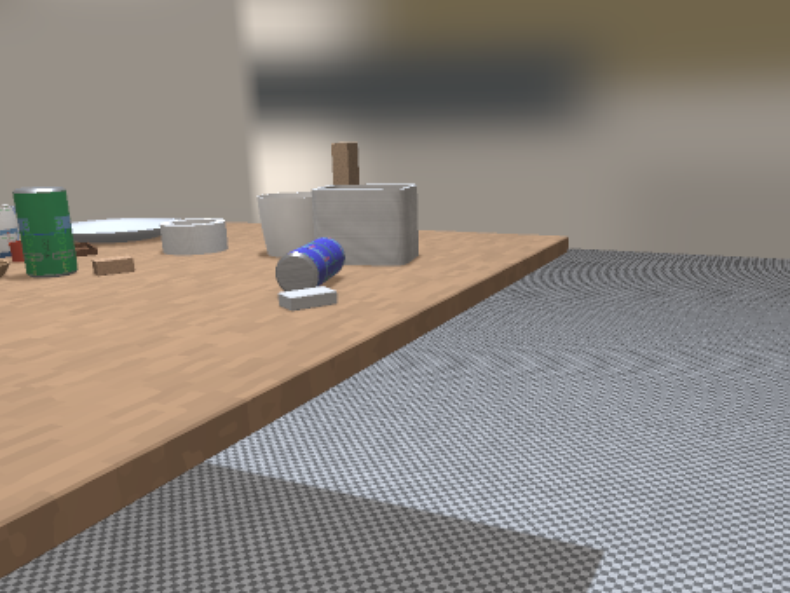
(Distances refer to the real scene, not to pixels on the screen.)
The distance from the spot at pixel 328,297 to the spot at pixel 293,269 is 70 mm.
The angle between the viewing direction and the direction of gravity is 78°.
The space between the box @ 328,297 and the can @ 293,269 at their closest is 16 mm.
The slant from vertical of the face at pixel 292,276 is 0°.
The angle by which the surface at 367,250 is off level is 90°.
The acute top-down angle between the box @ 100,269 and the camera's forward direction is 56°.
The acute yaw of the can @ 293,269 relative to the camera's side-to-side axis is 79°.
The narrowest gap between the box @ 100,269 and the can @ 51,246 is 27 mm.
